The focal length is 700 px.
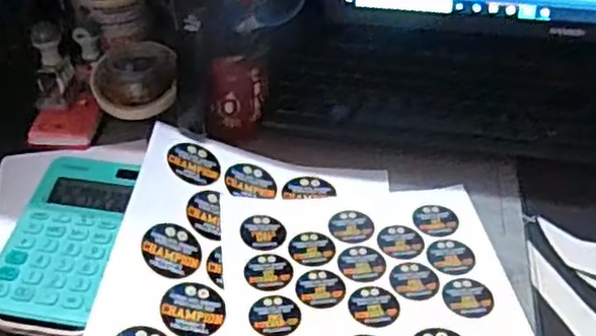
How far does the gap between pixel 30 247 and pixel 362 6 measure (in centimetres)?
35.6

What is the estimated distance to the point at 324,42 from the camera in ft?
2.11

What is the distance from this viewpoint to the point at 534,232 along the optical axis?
56.5cm

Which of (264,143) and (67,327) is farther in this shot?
(264,143)

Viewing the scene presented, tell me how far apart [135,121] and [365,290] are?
295mm

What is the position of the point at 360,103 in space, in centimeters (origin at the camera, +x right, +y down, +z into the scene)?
(5.7, -6.0, 64.5)

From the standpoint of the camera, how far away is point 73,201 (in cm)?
55.1

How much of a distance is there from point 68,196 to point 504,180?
0.37m

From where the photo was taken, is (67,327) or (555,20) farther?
(555,20)

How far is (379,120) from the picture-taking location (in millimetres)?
644

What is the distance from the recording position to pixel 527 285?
20.54 inches

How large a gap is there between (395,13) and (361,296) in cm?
28.3

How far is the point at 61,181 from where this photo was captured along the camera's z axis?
1.829 feet

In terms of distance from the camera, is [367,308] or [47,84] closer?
[367,308]

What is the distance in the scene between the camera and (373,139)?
63.9 cm

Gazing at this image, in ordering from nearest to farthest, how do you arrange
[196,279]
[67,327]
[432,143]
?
[67,327]
[196,279]
[432,143]

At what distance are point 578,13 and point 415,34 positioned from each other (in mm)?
144

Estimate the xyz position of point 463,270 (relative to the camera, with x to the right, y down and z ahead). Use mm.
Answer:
(126, 78, 535)

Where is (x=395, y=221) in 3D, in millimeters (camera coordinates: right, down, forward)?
(80, 44, 574)

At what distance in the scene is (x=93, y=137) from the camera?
0.65 metres

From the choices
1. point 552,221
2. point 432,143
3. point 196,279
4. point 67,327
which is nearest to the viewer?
point 67,327

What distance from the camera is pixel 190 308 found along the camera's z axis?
1.631 ft

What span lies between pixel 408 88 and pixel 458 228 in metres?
0.15
